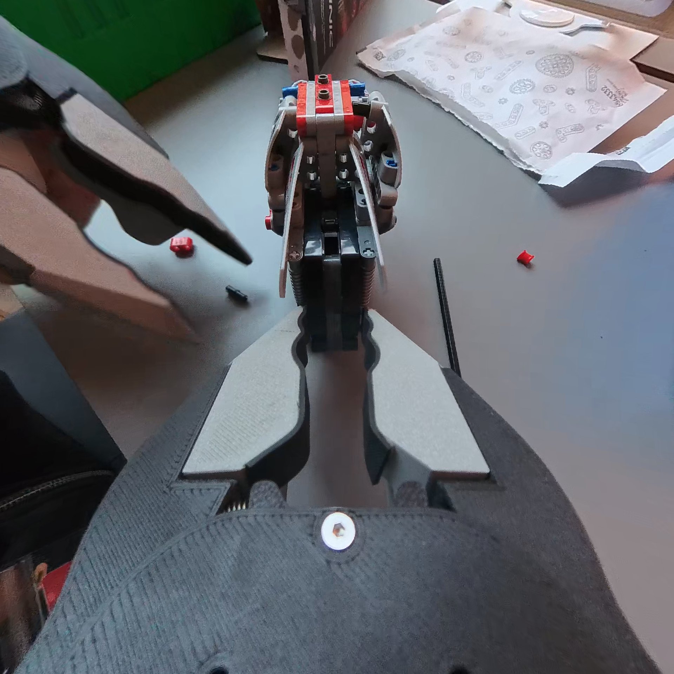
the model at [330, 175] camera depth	13 cm
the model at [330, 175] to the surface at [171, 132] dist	25 cm
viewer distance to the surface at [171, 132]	27 cm
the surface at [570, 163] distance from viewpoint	22 cm
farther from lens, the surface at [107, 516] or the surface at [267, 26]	the surface at [267, 26]
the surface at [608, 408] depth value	16 cm
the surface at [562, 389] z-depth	16 cm
